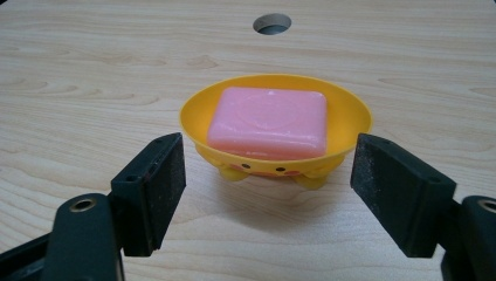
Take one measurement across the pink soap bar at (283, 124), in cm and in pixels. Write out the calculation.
Real size ≈ 7.4 cm
Endpoints: (212, 120), (325, 127)
Apparent size = √((325 − 212)² + (127 − 120)²) = 113 px
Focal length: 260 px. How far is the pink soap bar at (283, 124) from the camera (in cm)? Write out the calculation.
Depth = focal length × real size / apparent size = 260 × 7.4 / 113 = 17.0 cm
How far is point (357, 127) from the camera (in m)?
0.166
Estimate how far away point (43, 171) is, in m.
0.239
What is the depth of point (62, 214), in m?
0.061
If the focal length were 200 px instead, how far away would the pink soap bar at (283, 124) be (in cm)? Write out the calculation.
Depth = focal length × real size / apparent size = 200 × 7.4 / 113 = 13.1 cm
